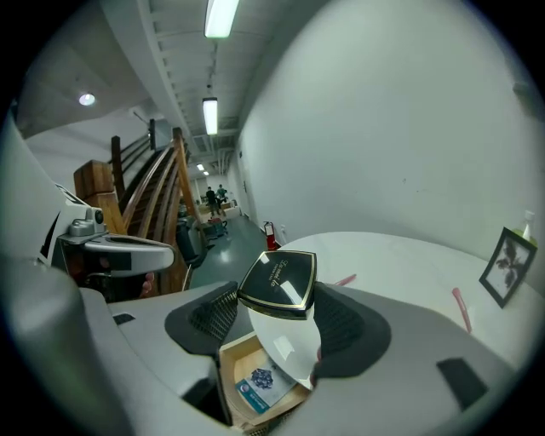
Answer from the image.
1. Does the black compact case seen at (278, 284) lie beyond 0.8 ft of the camera? Yes or no?
no
2. Which is further off, pixel (221, 232) or pixel (274, 216)? Reply in plain English.
Looking at pixel (221, 232) and pixel (274, 216), the one further back is pixel (221, 232).
3. Estimate how far from the lens pixel (340, 171) is. Reply in plain English.
From the viewpoint of this photo, pixel (340, 171) is 2.2 ft away.
4. how far between the black compact case seen at (278, 284) and pixel (295, 101)
Reply in plain English.
The vector from the black compact case seen at (278, 284) to pixel (295, 101) has a length of 4.0 ft.
